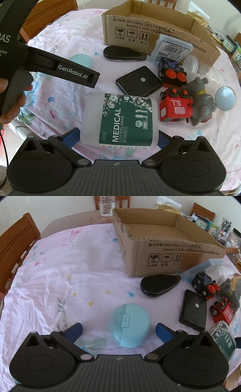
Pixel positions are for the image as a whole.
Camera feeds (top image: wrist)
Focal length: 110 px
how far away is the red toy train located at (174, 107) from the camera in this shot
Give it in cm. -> In this image, the depth of the red toy train located at (174, 107) is roughly 13.7 cm.
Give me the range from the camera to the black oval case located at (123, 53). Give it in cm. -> From the look of it, the black oval case located at (123, 53) is 20.4 cm from the camera.
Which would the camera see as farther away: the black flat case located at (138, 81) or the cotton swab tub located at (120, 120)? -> Between the black flat case located at (138, 81) and the cotton swab tub located at (120, 120), the greater distance from the camera belongs to the black flat case.
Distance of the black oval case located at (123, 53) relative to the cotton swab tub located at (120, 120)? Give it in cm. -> The straight-line distance between the cotton swab tub located at (120, 120) and the black oval case located at (123, 53) is 14.6 cm.
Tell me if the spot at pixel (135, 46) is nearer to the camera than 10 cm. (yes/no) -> no
